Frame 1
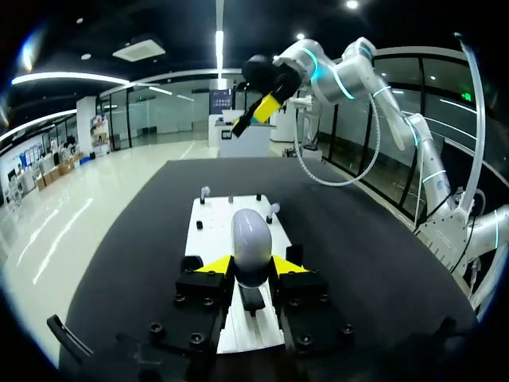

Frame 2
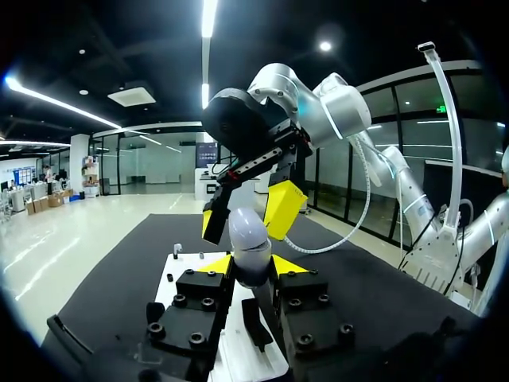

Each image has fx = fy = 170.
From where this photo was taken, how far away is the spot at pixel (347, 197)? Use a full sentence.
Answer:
The estimated depth of the spot at pixel (347, 197) from the camera is 2.55 m.
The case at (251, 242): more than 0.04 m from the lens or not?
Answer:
Yes.
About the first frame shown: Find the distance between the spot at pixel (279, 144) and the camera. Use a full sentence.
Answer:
The spot at pixel (279, 144) lies at roughly 4.16 m from the camera.
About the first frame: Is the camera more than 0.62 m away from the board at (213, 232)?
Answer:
No.
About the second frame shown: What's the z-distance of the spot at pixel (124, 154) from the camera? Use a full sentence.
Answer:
Seen from the camera, the spot at pixel (124, 154) lies at a depth of 3.96 m.
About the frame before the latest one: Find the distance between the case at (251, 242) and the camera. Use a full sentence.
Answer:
The distance from the camera to the case at (251, 242) is 0.09 m.
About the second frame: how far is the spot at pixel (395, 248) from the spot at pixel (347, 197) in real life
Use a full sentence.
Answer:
A straight line from the spot at pixel (347, 197) to the spot at pixel (395, 248) would be 1.32 m long.
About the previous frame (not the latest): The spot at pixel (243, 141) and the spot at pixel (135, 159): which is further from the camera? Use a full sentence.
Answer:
For the spot at pixel (243, 141) versus the spot at pixel (135, 159), the deeper object is the spot at pixel (135, 159).
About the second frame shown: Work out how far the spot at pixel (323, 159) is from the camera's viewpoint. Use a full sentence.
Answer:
The spot at pixel (323, 159) appears at a camera distance of 3.20 m.
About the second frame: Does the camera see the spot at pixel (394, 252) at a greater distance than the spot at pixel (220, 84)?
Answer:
No.
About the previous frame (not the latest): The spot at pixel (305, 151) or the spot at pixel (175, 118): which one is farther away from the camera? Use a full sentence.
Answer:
Looking at the spot at pixel (305, 151) and the spot at pixel (175, 118), the one further back is the spot at pixel (175, 118).
